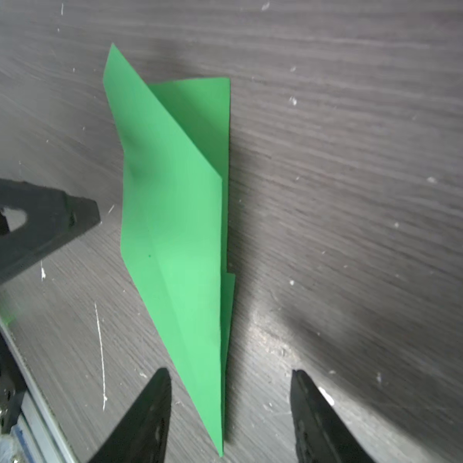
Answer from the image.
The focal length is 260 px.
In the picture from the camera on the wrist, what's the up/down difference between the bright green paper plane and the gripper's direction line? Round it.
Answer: up: 8 centimeters
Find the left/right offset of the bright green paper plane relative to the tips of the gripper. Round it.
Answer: left: 3 centimeters
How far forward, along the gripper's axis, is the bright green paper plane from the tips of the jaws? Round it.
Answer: approximately 9 centimeters
